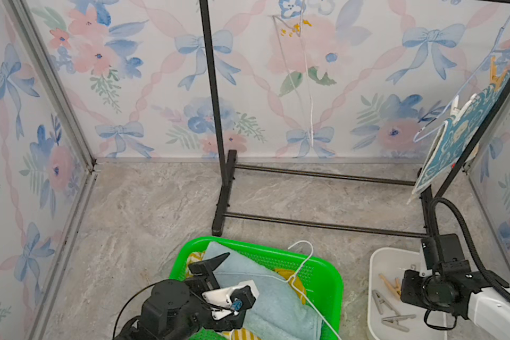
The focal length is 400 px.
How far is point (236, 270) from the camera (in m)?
0.90
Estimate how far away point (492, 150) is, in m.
1.17
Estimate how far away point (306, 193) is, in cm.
116.4
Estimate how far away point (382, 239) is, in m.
1.06
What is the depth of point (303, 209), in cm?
112.4
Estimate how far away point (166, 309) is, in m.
0.57
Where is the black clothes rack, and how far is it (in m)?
(430, 233), 1.055 m
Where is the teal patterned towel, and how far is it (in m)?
(454, 134), 0.840 m
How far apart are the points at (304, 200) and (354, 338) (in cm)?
41.0
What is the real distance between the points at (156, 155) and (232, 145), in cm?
25.0
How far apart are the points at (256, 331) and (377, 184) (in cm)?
60.8
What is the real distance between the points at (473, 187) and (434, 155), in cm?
51.2
